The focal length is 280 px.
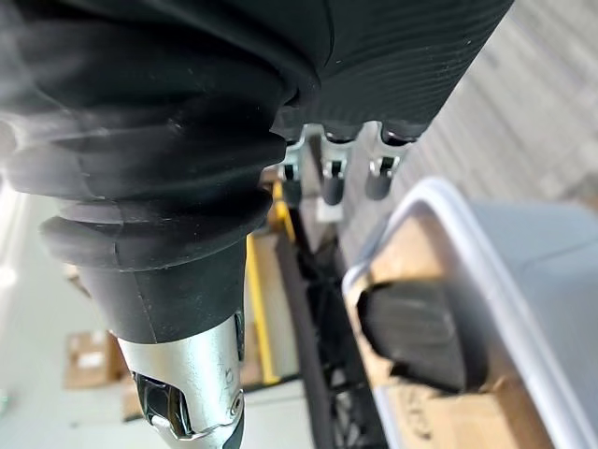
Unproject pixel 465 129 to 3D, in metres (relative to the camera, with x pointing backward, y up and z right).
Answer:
(-0.792, 0.304, 0.489)

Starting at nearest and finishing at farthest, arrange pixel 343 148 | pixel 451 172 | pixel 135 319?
pixel 135 319 < pixel 343 148 < pixel 451 172

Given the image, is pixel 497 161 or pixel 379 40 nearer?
pixel 379 40

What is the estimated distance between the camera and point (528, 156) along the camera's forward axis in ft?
2.13

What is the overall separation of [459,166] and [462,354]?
67.8 cm

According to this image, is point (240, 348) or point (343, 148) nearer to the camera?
point (240, 348)

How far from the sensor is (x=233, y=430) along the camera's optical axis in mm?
103

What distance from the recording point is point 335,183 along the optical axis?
175mm

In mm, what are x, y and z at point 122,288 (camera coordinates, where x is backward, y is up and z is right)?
(-64, -12, -38)

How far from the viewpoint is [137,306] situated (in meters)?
0.07

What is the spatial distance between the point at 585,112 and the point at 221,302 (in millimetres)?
788

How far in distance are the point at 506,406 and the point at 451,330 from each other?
93 mm

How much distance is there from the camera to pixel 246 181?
6.8cm

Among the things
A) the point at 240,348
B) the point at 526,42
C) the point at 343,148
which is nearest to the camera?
the point at 240,348

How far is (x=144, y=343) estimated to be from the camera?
2.93 inches

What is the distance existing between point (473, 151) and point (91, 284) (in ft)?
3.08

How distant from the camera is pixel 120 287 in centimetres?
6.4

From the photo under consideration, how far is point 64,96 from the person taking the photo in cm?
4.4

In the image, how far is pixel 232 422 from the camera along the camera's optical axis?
97 mm

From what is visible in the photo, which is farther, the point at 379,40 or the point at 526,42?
the point at 526,42

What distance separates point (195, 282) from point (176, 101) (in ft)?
0.13

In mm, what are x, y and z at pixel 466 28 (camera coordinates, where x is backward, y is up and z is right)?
(-63, 47, 39)

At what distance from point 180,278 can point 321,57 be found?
0.06 metres
